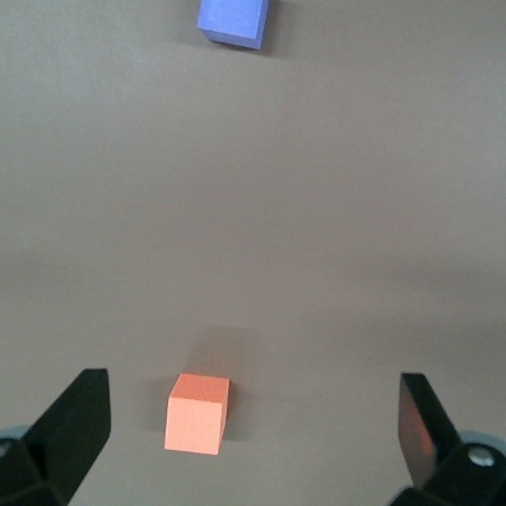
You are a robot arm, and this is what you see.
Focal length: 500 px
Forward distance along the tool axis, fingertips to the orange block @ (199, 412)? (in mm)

362 mm

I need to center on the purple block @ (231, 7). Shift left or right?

Left

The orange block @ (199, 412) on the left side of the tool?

Yes

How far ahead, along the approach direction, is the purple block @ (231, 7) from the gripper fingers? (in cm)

35.1 cm

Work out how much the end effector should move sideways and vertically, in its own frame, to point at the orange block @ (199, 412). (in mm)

88 mm to the left; 218 mm down

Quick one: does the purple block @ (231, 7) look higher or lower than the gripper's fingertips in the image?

Higher

